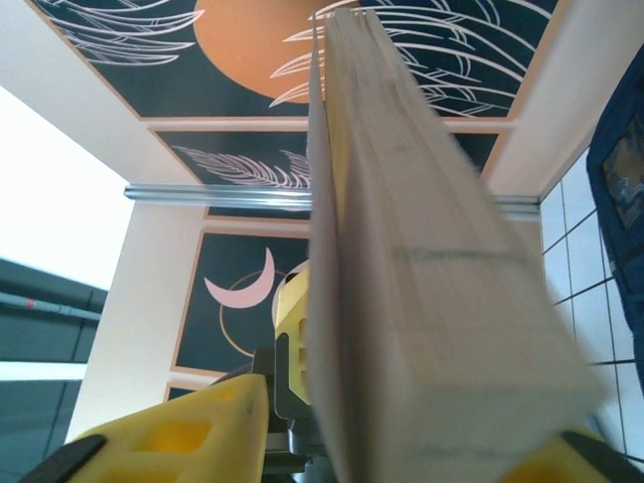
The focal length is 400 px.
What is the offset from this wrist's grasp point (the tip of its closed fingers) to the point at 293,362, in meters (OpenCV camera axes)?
(-0.014, 0.016, 0.079)

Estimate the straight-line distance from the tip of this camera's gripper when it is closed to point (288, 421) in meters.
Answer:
0.099

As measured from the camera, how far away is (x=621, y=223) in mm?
375

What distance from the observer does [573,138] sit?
592mm

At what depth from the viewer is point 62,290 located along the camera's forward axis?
2.580 metres

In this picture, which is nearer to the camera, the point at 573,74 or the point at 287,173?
the point at 573,74

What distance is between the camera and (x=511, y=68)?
500mm

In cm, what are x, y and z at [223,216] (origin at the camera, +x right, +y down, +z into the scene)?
(-23.1, -6.8, 94.1)

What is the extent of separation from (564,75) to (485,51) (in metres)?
0.108

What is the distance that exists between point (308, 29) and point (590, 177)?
0.362 meters

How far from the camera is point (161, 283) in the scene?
0.905m

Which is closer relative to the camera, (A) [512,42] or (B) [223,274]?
(A) [512,42]

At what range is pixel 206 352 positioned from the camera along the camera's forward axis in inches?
33.29

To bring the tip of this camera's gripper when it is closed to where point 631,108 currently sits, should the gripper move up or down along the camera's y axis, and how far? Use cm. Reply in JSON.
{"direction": "up", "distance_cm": 15.5}

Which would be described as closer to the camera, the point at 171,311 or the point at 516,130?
the point at 516,130

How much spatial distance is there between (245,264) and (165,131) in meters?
0.328

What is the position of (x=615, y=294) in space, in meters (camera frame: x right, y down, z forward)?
(0.355, 0.059, 0.476)

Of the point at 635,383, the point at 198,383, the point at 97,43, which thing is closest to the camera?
the point at 635,383

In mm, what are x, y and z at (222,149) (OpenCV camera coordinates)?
(-189, -184, 759)

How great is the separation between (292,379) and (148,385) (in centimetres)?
79.2

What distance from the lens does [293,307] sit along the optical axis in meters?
0.172

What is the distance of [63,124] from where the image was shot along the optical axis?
28.86 inches

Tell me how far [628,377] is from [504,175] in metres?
0.409

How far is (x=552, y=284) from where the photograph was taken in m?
0.667

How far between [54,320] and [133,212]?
6.937 ft

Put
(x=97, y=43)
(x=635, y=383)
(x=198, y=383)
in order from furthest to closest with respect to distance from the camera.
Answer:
1. (x=198, y=383)
2. (x=97, y=43)
3. (x=635, y=383)

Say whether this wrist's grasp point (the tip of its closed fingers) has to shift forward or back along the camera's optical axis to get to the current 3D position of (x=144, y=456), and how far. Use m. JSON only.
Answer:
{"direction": "back", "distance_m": 0.035}
